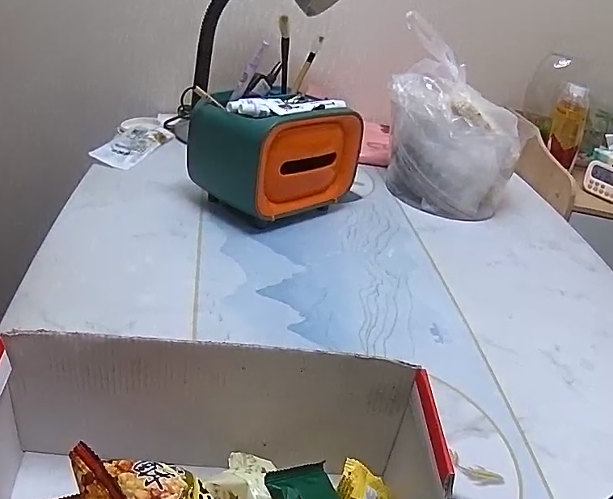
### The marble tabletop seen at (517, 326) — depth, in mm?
651

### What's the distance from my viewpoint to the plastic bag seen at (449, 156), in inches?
33.6

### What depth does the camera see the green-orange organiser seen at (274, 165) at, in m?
0.712

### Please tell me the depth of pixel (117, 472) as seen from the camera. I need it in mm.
285

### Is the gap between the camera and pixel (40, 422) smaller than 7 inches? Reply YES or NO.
NO.

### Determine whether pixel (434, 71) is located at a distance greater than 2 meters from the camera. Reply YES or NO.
NO.

